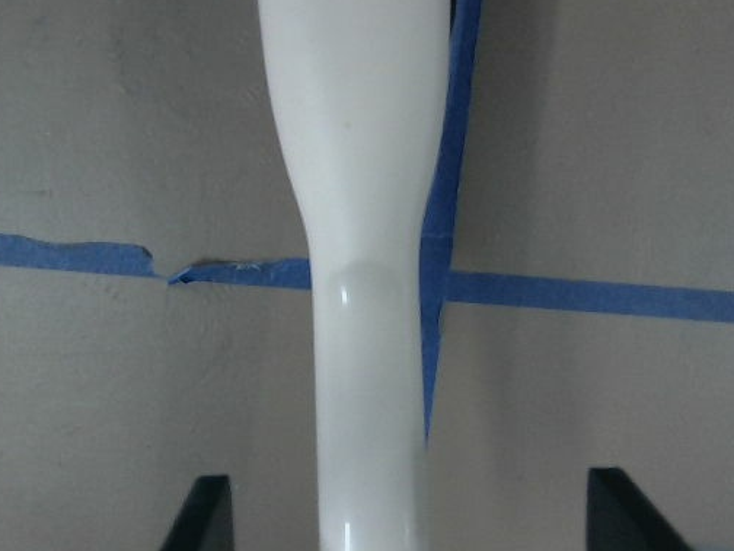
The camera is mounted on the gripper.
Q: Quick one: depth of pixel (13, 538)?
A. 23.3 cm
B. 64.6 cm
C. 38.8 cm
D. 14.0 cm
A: A.
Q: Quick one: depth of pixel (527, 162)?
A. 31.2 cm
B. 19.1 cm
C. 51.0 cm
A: B.
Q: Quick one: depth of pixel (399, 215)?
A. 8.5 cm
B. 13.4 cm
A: B.
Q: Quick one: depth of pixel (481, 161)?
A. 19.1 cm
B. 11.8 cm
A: A.
